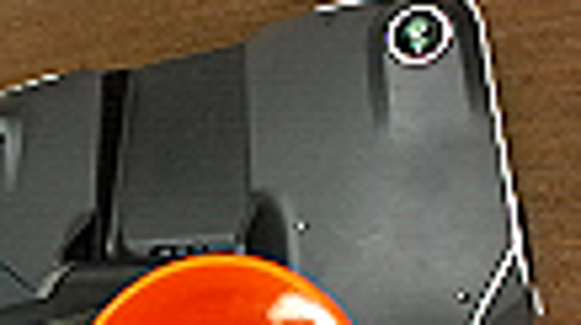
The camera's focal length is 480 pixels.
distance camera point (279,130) 47.6 cm.
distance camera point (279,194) 45.8 cm.
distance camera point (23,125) 60.7 cm.
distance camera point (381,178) 43.1 cm.
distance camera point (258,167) 47.3 cm.
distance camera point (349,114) 45.5 cm.
